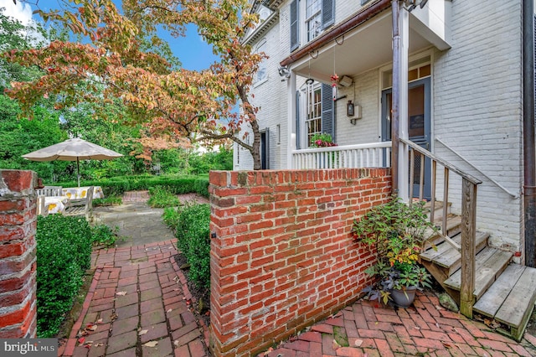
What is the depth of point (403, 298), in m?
2.472
